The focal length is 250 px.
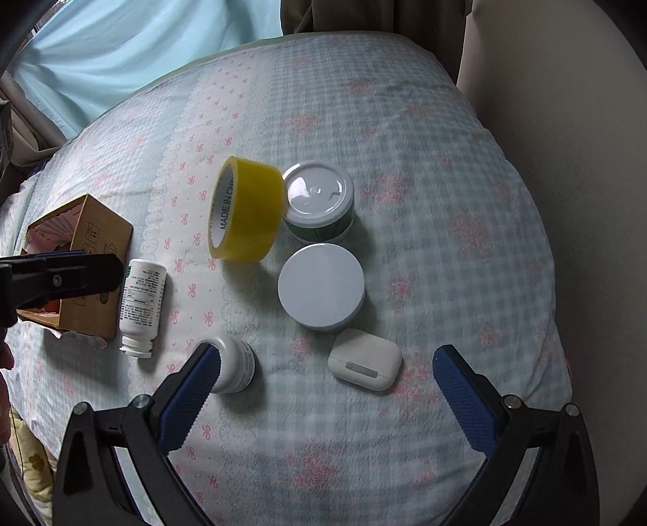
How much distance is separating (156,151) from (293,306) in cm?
38.2

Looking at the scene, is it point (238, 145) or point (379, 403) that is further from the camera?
point (238, 145)

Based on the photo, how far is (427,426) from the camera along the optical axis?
173 millimetres

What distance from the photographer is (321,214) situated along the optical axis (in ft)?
0.67

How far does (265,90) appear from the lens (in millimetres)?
349

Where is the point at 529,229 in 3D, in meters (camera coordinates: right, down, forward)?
(0.246, -0.044, 0.227)

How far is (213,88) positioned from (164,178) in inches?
9.37

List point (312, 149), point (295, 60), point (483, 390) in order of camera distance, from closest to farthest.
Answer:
point (483, 390) < point (312, 149) < point (295, 60)

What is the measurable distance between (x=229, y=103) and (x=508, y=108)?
0.57 meters

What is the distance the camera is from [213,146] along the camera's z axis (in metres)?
0.32

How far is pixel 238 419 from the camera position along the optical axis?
19.6cm

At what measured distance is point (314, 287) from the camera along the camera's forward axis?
19.5 cm

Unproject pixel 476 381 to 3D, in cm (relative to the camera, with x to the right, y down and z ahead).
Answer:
(5.8, 4.4, 7.5)

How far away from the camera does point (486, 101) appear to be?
16.97 inches

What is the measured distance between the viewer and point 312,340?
0.717 ft

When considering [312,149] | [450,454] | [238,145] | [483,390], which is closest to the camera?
[483,390]

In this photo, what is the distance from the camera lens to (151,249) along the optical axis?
278 millimetres

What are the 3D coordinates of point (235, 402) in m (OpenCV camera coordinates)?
(-0.084, 0.131, 0.203)

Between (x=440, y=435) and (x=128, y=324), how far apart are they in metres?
0.33

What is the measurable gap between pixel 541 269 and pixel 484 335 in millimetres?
119

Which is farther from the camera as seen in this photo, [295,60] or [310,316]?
[295,60]

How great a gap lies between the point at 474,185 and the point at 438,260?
11.5 centimetres

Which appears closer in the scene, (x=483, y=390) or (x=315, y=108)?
(x=483, y=390)
